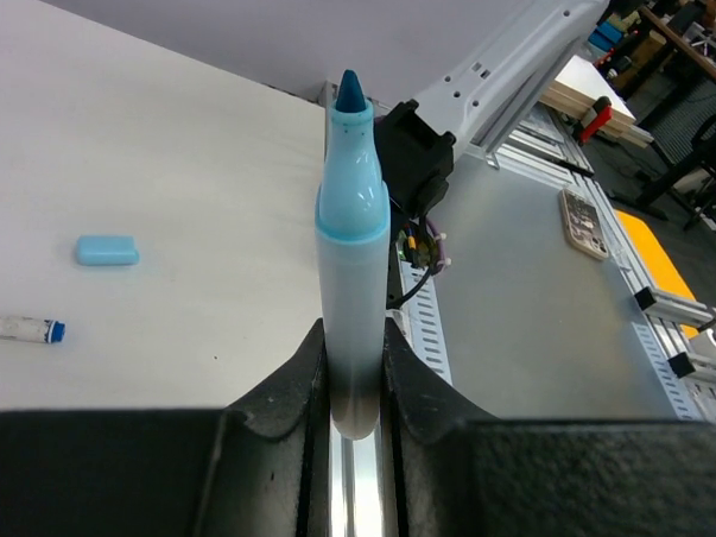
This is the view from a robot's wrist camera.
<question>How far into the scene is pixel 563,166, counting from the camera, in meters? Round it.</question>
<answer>0.92 m</answer>
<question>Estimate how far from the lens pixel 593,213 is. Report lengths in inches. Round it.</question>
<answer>32 in</answer>
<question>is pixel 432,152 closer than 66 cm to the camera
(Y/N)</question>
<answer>Y</answer>
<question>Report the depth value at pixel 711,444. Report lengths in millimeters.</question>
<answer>33 mm</answer>
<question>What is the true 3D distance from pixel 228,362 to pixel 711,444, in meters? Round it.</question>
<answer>0.36 m</answer>
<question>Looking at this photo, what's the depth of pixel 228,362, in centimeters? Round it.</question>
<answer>37 cm</answer>
